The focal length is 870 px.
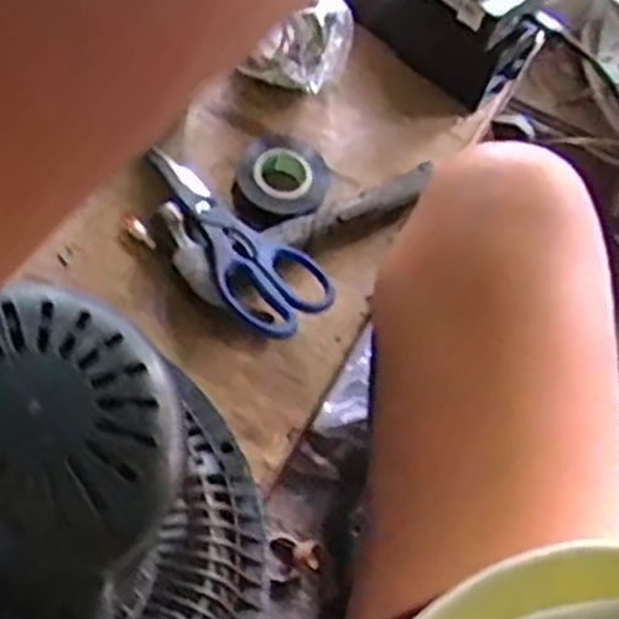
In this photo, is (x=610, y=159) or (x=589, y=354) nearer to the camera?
(x=589, y=354)

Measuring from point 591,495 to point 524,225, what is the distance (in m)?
0.18

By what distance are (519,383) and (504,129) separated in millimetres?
307

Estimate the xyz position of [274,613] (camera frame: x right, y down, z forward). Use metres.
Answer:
(-0.035, 0.291, 0.820)

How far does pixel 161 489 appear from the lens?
0.824 feet

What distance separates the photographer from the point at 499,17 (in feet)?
2.08

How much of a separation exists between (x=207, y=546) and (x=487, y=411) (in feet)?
0.83

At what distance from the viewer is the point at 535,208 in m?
0.56

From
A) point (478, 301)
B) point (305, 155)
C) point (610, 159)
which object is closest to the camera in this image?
point (478, 301)

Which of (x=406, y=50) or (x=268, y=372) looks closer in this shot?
(x=268, y=372)

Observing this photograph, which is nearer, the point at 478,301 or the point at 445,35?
the point at 478,301

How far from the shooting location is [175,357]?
573 mm

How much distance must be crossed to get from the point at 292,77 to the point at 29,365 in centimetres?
43.1

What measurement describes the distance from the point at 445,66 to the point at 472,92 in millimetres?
30

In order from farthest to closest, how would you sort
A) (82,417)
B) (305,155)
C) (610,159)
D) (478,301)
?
(610,159), (305,155), (478,301), (82,417)

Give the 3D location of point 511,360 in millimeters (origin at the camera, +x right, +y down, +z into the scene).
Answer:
(122, 33, 567)

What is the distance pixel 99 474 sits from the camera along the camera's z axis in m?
0.24

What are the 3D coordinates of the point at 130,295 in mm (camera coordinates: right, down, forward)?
(-124, -10, 585)

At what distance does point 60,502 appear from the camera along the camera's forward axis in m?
0.24

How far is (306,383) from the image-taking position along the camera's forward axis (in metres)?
0.58

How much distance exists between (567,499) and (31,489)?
17.09 inches

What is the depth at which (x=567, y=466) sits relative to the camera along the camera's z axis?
58.0cm

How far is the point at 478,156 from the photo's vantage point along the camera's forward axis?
1.926ft
